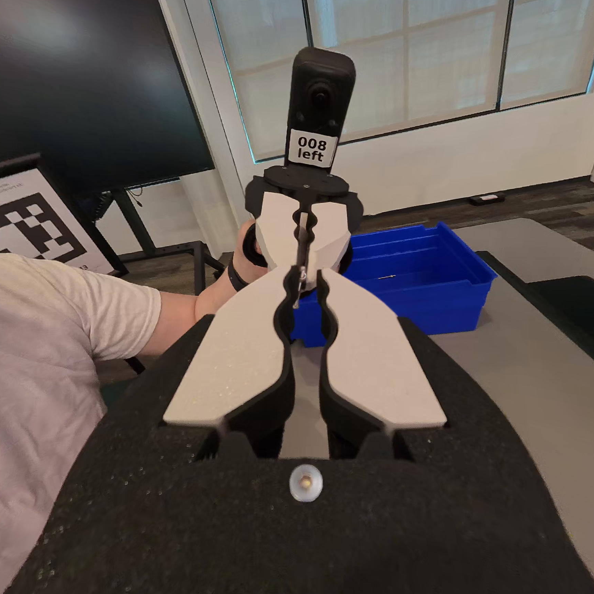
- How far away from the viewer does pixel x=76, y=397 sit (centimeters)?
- 36.1 centimeters
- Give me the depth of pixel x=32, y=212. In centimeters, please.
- 62.0 centimeters
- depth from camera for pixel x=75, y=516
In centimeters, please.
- 5.0 centimeters
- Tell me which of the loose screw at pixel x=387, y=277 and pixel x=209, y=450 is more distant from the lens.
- the loose screw at pixel x=387, y=277
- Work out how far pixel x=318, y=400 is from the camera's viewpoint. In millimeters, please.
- 377 millimeters
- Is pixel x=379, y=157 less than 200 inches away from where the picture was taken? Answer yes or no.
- yes
